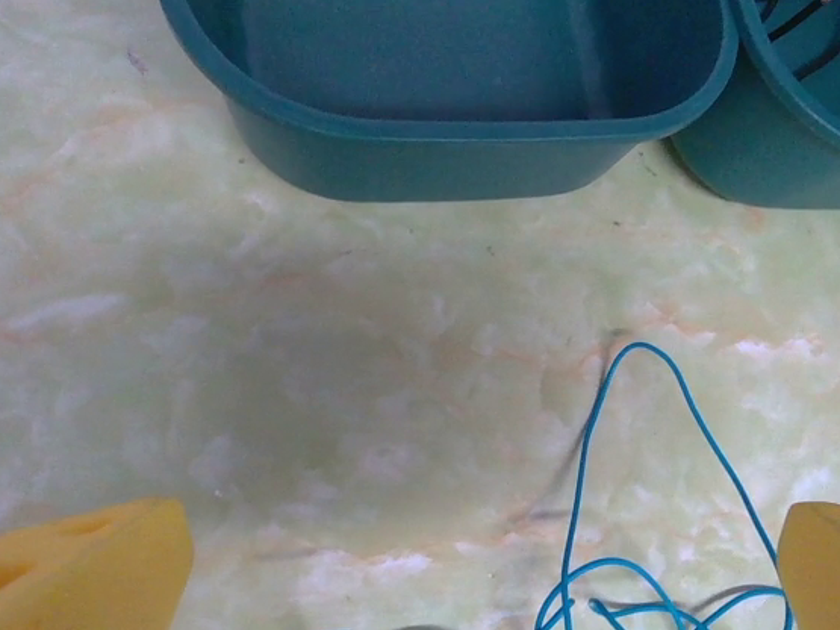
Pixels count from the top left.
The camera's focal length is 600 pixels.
Input: Which direction and how far sideways to align the fingertips with the teal bin located at (383, 73) in cm? Leave out the unit. Positive means left.
Output: +3.9
Input: What is the up/down distance the TCP must travel in the tool frame to align with the teal bin located at (383, 73) in cm? Leave out the unit. Count down as positive.
Output: -4.2
Input: Need depth of the teal bin located at (383, 73) from the camera. I need it in cm. Leave out the unit.
Output: 21.8
